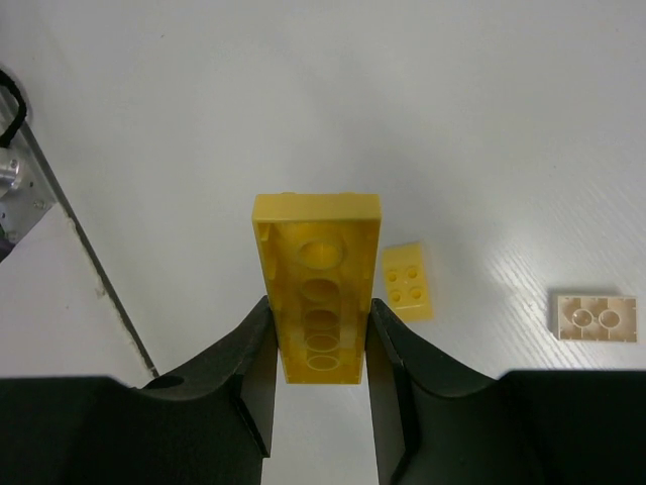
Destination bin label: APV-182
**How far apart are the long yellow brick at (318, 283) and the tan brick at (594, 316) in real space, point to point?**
The long yellow brick at (318, 283) and the tan brick at (594, 316) sit about 23.9 centimetres from each other.

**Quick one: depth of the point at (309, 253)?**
The estimated depth of the point at (309, 253) from the camera is 10.8 centimetres.

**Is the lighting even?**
No, the surface is dimmer in places and has a soft bright reflection toward the right.

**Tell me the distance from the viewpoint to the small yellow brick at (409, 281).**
The camera's distance to the small yellow brick at (409, 281) comes out to 30.9 centimetres.

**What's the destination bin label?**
The destination bin label is APV-182.

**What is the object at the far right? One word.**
Brick

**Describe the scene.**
A black two-fingered gripper holds a long yellow toy brick above a pale, smooth surface. A shorter yellow brick and a tan brick lie on the surface, and part of a metal fixture with a black cable shows at the left edge.

